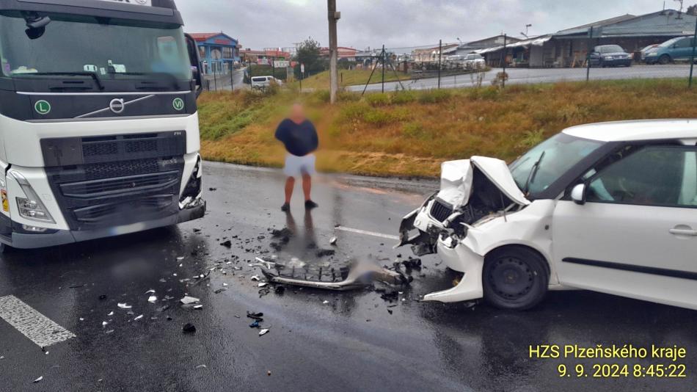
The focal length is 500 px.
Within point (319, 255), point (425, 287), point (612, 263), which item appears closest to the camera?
point (612, 263)

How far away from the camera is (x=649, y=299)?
4125mm

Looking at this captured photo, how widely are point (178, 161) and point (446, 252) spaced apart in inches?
150

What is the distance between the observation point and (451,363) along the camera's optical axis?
3.79 meters

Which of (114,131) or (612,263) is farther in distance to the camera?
(114,131)

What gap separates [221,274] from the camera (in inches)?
223

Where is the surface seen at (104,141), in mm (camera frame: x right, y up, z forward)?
(-2852, 639, 5883)

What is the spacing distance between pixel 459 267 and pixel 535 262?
655mm

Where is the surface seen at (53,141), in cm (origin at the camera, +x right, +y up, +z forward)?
(-325, 60, 553)

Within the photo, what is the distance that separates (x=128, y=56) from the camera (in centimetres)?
624

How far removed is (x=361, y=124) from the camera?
15.5 m

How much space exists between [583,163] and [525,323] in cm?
149

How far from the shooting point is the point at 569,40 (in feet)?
95.3

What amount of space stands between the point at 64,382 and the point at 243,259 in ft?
8.86

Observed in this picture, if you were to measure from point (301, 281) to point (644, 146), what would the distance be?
3.43 metres

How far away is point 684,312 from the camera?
14.6 ft

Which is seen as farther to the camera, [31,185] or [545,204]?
[31,185]

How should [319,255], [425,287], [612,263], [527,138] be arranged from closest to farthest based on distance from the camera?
[612,263]
[425,287]
[319,255]
[527,138]

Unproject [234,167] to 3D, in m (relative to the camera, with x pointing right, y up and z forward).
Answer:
(-3.13, 0.77, 13.80)

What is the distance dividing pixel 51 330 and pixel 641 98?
14186 mm

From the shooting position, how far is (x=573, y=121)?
12867 mm

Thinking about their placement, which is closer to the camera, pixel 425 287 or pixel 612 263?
pixel 612 263

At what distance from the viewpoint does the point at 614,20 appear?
47156mm
